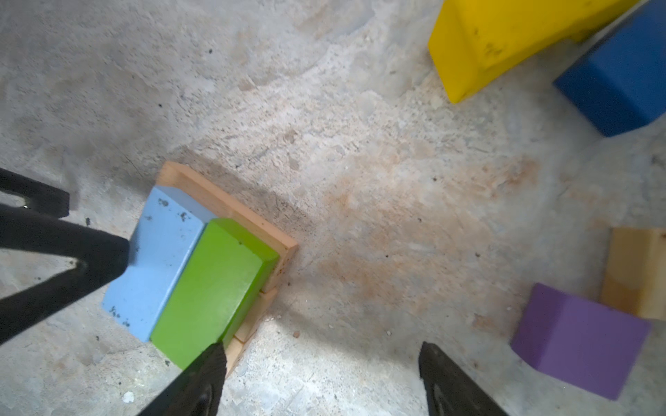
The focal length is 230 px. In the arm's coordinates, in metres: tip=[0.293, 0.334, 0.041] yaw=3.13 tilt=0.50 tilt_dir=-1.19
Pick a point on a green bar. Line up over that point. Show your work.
Green bar: pixel (212, 288)
Going straight down, the gripper lands at: (328, 331)
Error right in the image ≈ -0.042 m
Error up in the image ≈ 0.027 m
Image right, in the arm's axes = (cos(yaw), sin(yaw)) = (cos(3.13), sin(3.13)) = (-1.000, 0.012)
Image up, in the arm's axes = (-sin(yaw), cos(yaw)) = (-0.012, -1.000)
Move = error right * image right + error up * image up = -0.042 * (-1.000, 0.012) + 0.027 * (-0.012, -1.000) = (0.042, -0.028) m
Goal = tip + move = (0.293, 0.334) + (0.042, -0.028) = (0.335, 0.306) m
Length of the move = sqrt(0.042^2 + (-0.028)^2) = 0.050 m
Already lined up (within 0.02 m)? 0.050 >= 0.02, so no
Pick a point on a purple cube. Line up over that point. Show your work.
Purple cube: pixel (577, 338)
Going straight down, the gripper lands at: (328, 331)
Error right in the image ≈ 0.096 m
Error up in the image ≈ 0.011 m (as if seen from straight overhead; perspective puts the point's pixel below the landing spot)
Image right, in the arm's axes = (cos(yaw), sin(yaw)) = (cos(3.13), sin(3.13)) = (-1.000, 0.012)
Image up, in the arm's axes = (-sin(yaw), cos(yaw)) = (-0.012, -1.000)
Move = error right * image right + error up * image up = 0.096 * (-1.000, 0.012) + 0.011 * (-0.012, -1.000) = (-0.096, -0.010) m
Goal = tip + move = (0.293, 0.334) + (-0.096, -0.010) = (0.197, 0.324) m
Length of the move = sqrt((-0.096)^2 + (-0.010)^2) = 0.097 m
Already lined up (within 0.02 m)? 0.097 >= 0.02, so no
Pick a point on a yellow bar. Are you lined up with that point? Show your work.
Yellow bar: pixel (497, 39)
Going straight down, the gripper lands at: (328, 331)
Error right in the image ≈ 0.061 m
Error up in the image ≈ 0.106 m
Image right, in the arm's axes = (cos(yaw), sin(yaw)) = (cos(3.13), sin(3.13)) = (-1.000, 0.012)
Image up, in the arm's axes = (-sin(yaw), cos(yaw)) = (-0.012, -1.000)
Move = error right * image right + error up * image up = 0.061 * (-1.000, 0.012) + 0.106 * (-0.012, -1.000) = (-0.062, -0.105) m
Goal = tip + move = (0.293, 0.334) + (-0.062, -0.105) = (0.231, 0.229) m
Length of the move = sqrt((-0.062)^2 + (-0.105)^2) = 0.122 m
Lined up (within 0.02 m)? 0.122 >= 0.02, so no
